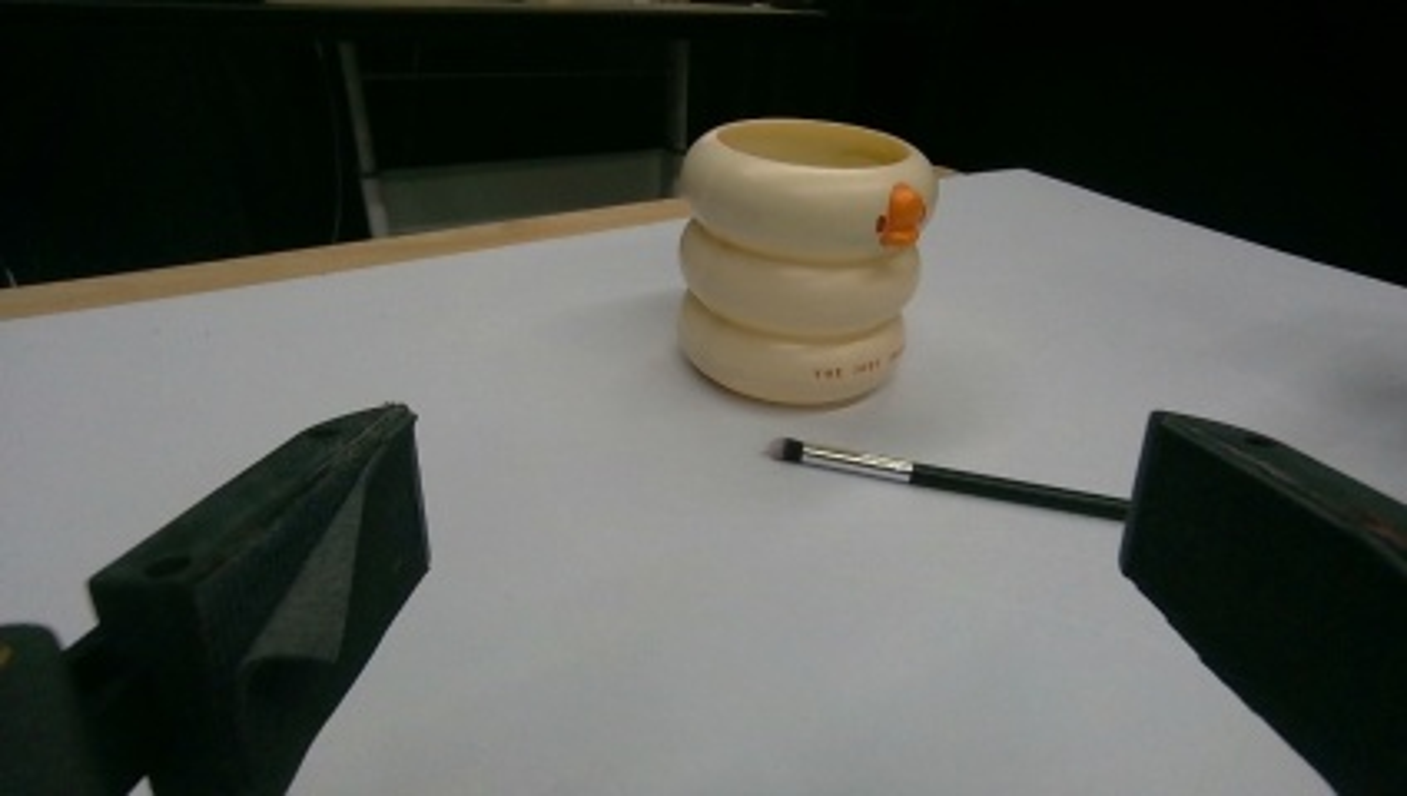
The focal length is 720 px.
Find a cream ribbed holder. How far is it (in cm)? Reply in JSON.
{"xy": [808, 190], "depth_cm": 25.5}
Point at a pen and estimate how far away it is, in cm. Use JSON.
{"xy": [794, 452], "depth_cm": 27.3}
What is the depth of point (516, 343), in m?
0.34
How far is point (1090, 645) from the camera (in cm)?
20.9
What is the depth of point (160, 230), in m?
1.36
